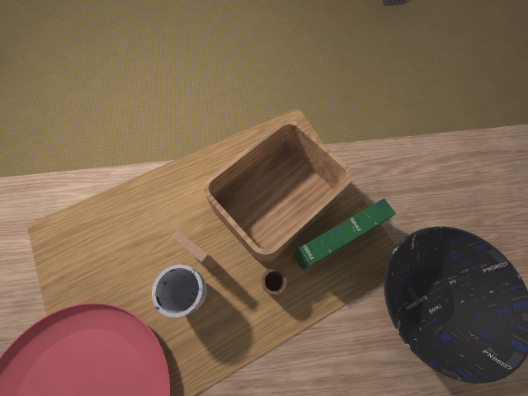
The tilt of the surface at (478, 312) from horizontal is 47°.
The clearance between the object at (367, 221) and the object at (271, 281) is 3 cm.
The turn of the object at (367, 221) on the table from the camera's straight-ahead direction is 59°.
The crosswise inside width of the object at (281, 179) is 14 cm.
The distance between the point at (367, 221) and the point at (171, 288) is 31 cm.
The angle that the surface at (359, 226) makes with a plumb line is 90°.
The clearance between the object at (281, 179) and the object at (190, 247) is 5 cm.
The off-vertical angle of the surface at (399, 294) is 46°.
